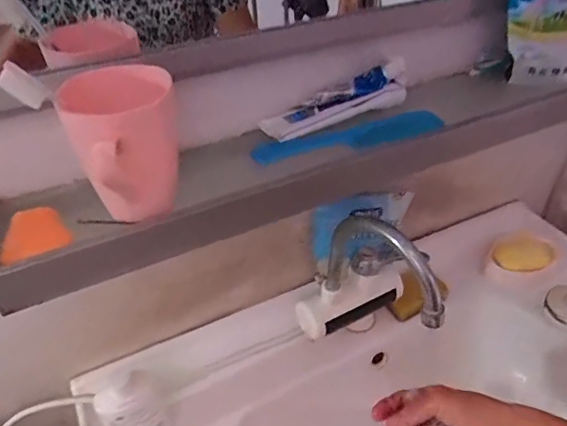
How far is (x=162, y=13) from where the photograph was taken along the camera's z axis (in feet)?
2.82

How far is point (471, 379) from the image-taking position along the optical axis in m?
0.72

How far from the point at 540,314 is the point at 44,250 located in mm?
679

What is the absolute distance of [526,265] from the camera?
73.2 centimetres

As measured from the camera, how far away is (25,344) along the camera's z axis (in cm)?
60.7

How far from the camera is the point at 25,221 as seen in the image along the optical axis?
1.305ft

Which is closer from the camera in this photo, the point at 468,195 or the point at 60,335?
the point at 60,335

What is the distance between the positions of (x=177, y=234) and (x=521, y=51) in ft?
1.44

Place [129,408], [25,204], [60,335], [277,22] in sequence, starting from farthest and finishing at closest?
[277,22] → [60,335] → [129,408] → [25,204]

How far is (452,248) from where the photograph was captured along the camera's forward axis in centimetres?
76.6

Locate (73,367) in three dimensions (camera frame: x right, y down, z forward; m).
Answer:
(-0.273, 0.201, 0.618)

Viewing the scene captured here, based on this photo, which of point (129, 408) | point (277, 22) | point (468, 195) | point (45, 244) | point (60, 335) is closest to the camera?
point (45, 244)

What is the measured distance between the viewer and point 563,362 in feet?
2.20

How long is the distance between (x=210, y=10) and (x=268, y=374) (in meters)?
0.64

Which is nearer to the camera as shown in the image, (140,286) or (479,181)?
(140,286)

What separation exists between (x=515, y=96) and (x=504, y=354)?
0.38m

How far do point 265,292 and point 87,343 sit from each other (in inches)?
9.74

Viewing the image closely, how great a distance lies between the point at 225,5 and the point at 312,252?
0.50 m

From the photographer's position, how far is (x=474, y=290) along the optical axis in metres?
0.73

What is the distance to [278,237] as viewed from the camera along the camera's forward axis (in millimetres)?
641

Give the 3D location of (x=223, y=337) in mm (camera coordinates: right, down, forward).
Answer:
(-88, 181, 693)

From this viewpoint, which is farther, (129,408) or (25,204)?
(129,408)

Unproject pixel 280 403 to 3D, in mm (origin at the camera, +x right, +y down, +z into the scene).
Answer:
(-4, 262, 656)
